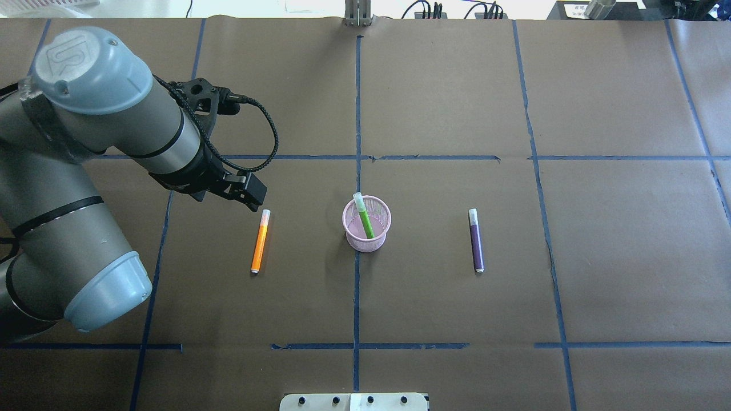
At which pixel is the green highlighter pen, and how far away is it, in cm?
(358, 198), 75.6 cm
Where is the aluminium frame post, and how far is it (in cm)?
(357, 12), 99.2 cm
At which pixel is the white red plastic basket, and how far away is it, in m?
(8, 8), 1.141 m
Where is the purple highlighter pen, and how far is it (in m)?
(477, 244), 0.817 m
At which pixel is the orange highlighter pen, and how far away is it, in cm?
(265, 217), 84.1 cm
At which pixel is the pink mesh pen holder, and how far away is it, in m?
(378, 222), 0.832 m
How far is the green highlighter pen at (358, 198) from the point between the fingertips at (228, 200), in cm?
24.0
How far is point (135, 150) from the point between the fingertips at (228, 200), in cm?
23.3
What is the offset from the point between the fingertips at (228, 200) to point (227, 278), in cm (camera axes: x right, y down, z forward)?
-6.2, 15.3, 17.2
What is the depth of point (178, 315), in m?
0.770
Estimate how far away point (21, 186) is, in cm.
33.8
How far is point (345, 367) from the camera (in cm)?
74.0
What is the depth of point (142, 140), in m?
0.387
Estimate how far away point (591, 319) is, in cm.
78.1
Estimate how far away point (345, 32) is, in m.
1.022
